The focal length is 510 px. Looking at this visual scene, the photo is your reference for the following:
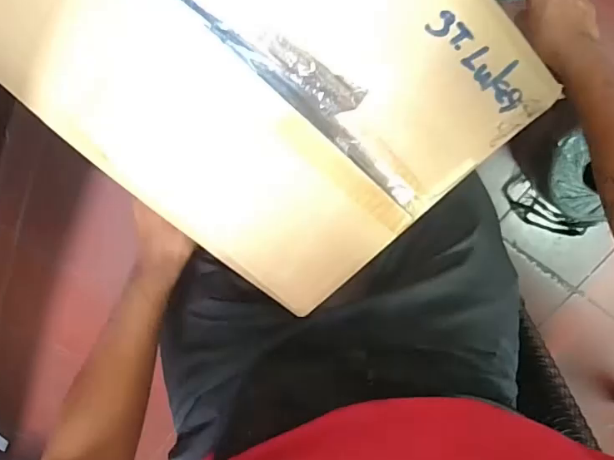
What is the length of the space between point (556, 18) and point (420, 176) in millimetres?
227

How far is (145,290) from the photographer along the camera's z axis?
452 millimetres

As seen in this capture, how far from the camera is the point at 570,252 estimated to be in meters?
0.715

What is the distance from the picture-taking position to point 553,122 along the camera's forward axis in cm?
50.9

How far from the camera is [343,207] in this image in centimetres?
39.3

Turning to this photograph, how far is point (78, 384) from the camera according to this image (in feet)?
1.300

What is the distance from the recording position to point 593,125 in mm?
361

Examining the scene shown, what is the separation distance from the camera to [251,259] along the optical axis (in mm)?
418

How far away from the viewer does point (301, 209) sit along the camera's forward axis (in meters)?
0.397

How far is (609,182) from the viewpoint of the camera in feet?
1.082

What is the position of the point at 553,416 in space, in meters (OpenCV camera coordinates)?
(0.299, 0.232, 0.546)

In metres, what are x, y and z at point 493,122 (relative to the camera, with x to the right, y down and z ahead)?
(0.134, -0.079, 0.347)

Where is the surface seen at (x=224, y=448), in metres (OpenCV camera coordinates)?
(-0.077, 0.191, 0.417)
